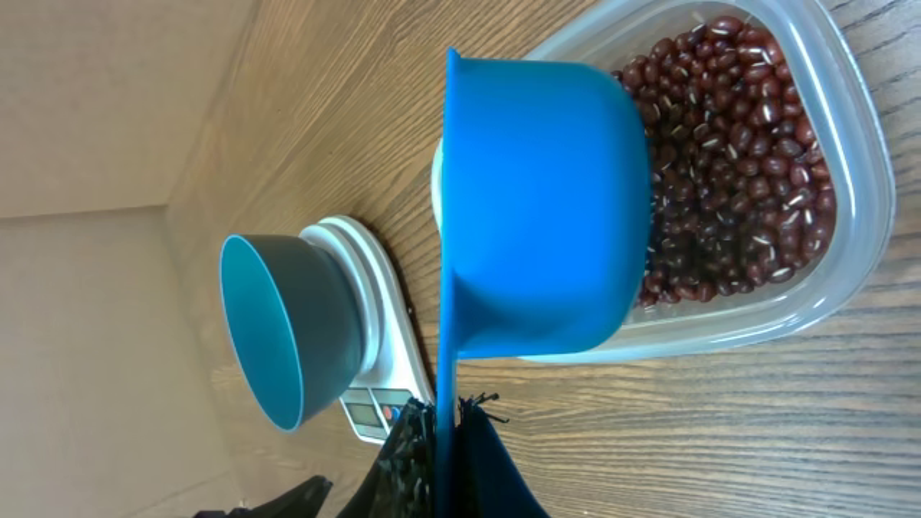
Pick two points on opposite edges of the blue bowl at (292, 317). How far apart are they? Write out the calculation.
Real span ≈ 13.7 cm
Edge pixels: (268, 236), (319, 410)
Apparent span = √((319 − 268)² + (410 − 236)²) = 181 px
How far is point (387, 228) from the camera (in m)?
0.39
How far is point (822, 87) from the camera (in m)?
0.12
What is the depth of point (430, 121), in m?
0.33
